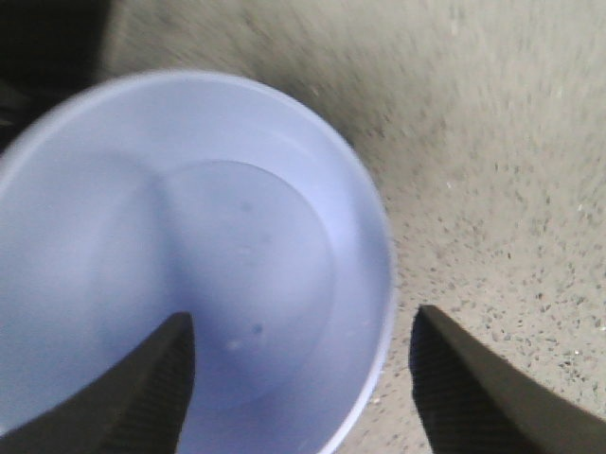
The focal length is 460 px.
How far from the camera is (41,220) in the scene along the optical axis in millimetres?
183

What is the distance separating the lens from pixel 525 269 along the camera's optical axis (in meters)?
0.219

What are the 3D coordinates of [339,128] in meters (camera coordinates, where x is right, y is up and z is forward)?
(0.017, 0.045, 0.234)

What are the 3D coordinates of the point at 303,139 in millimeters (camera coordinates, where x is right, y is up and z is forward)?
(-1, 29, 175)

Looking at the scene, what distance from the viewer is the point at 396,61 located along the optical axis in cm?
23.9

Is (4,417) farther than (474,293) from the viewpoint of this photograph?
No

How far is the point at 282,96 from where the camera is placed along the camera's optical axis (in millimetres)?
165

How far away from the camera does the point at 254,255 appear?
0.217 meters

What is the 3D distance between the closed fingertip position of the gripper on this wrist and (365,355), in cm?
4.0

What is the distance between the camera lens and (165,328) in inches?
4.01

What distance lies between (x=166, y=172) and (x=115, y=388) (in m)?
0.147

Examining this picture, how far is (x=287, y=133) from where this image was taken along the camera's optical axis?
179 millimetres

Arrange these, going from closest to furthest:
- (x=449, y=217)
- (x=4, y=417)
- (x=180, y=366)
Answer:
(x=180, y=366) < (x=4, y=417) < (x=449, y=217)

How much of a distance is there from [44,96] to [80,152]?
8.5 centimetres

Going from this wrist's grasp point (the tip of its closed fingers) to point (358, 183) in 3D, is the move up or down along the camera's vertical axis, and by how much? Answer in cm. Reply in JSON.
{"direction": "up", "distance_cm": 4.4}

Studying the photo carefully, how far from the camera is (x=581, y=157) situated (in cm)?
22.6

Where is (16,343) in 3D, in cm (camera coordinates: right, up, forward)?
(-10.5, -4.6, 16.9)

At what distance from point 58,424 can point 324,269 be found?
142 millimetres

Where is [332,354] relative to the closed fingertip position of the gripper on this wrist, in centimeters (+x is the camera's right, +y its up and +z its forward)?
(0.9, -1.9, 5.6)

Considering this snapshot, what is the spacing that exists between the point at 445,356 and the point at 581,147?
0.595 ft

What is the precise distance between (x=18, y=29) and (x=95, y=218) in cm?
12.7

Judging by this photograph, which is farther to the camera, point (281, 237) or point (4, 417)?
point (281, 237)

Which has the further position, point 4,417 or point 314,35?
point 314,35

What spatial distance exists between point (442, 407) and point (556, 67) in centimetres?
20.3

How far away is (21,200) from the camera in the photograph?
0.173 metres

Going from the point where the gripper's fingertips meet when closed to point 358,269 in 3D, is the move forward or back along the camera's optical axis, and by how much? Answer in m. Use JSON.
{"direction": "forward", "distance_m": 0.055}

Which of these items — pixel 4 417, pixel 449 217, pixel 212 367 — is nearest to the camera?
pixel 4 417
